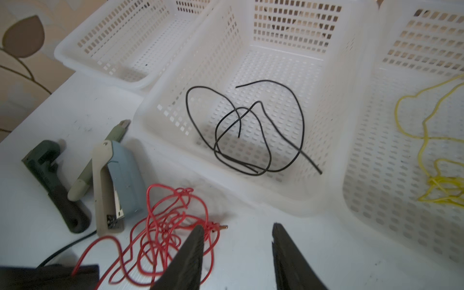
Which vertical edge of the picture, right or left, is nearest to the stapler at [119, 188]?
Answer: left
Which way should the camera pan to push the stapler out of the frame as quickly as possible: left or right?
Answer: right
